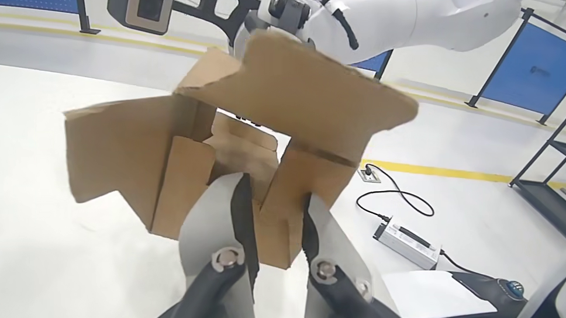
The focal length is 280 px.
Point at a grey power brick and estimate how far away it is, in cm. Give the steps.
Pixel: (405, 238)
Edges: (379, 226), (436, 263)
Size in pixels = sqrt((436 - 379)**2 + (263 - 226)**2) = 68 px
Physical size ~ 27.5 cm
Depth = focal length * physical size / size in pixels = 280 * 27.5 / 68 = 113.2 cm
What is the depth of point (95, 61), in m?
1.955
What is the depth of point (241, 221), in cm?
10.5
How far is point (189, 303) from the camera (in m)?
0.075
